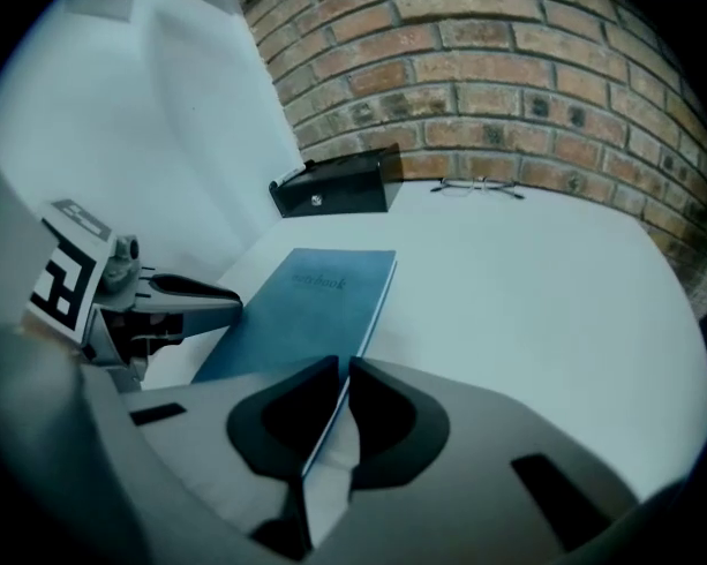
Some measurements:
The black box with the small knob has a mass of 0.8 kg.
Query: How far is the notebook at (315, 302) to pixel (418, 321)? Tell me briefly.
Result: Best guess: 0.093 m.
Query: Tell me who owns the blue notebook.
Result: I can't tell who owns the notebook from the photo.
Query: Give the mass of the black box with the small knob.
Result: 0.8 kg
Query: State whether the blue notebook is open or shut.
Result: The blue notebook is shut.
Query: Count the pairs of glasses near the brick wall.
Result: There is one pair of glasses near the brick wall.
